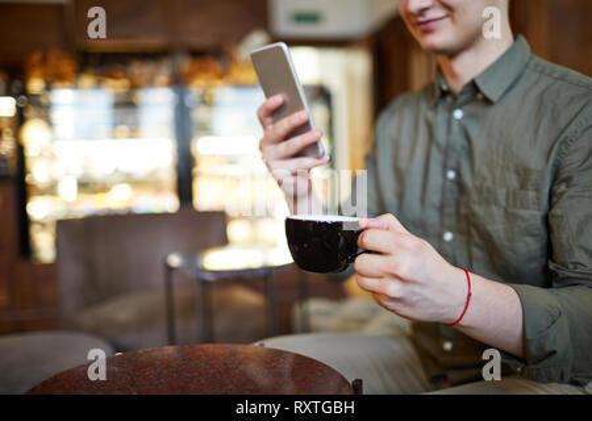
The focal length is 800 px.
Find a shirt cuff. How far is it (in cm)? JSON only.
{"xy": [542, 338], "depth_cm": 91.3}
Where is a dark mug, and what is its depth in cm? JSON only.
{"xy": [322, 241], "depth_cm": 90.2}
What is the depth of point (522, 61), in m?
1.211
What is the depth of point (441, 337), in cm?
122.1
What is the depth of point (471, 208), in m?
1.221
